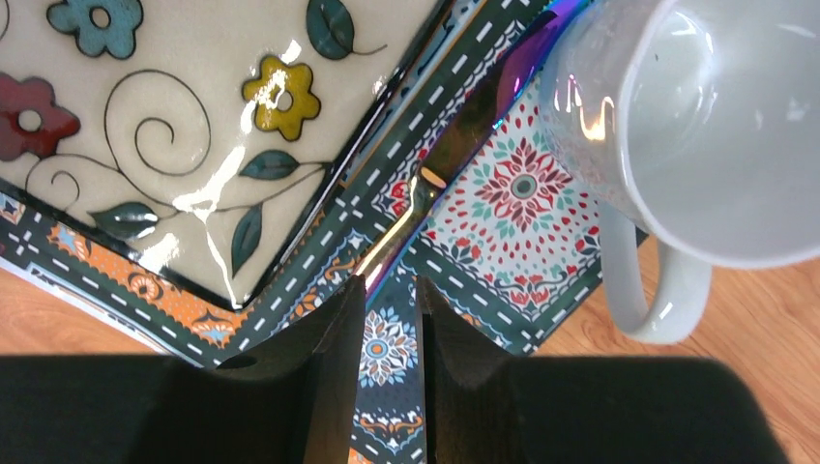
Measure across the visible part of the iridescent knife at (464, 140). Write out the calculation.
Real span ≈ 1.8 cm
Endpoints: (446, 128), (478, 151)
Span in the image = √((478 − 446)² + (151 − 128)²) = 39 px
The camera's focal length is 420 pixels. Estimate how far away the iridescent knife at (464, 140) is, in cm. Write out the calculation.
Depth = focal length × real span ÷ span in the image = 420 × 1.8 ÷ 39 = 19.4 cm
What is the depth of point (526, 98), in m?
0.185
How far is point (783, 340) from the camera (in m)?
0.227
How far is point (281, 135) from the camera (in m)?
0.181
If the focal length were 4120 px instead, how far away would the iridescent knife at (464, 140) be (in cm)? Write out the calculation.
Depth = focal length × real span ÷ span in the image = 4120 × 1.8 ÷ 39 = 190.2 cm
